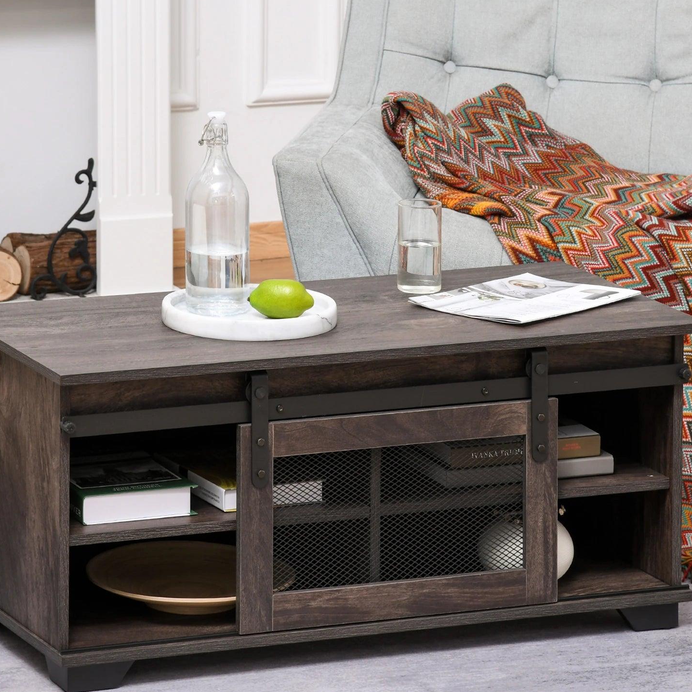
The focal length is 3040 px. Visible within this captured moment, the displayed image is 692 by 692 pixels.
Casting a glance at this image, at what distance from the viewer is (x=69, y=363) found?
140 inches

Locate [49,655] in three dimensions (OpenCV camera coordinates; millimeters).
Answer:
(-363, 379, 3717)

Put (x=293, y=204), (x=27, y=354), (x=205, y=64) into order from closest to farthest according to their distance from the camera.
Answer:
(x=27, y=354), (x=293, y=204), (x=205, y=64)

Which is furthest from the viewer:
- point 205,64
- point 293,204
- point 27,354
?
point 205,64

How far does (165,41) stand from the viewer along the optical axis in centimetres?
759

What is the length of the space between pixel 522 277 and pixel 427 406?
0.57 m

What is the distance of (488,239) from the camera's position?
501 centimetres

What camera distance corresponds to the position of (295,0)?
833cm

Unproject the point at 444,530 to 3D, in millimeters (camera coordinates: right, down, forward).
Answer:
(127, 239, 3938)

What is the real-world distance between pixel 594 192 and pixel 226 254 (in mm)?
1464

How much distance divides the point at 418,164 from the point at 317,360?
5.37ft

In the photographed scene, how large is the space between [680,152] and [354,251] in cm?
98

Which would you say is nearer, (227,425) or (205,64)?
(227,425)

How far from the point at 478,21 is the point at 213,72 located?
244cm

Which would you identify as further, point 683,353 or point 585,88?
point 585,88

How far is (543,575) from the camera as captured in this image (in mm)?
3999

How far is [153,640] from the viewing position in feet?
12.3

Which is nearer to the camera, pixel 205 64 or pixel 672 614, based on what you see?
pixel 672 614

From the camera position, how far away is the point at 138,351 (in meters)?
3.69

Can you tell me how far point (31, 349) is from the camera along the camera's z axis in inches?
145

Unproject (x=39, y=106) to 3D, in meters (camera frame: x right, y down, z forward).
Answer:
(-0.81, -0.63, 7.97)

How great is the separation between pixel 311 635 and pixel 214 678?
0.44 ft

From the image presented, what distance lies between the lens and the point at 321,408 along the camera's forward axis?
377 cm
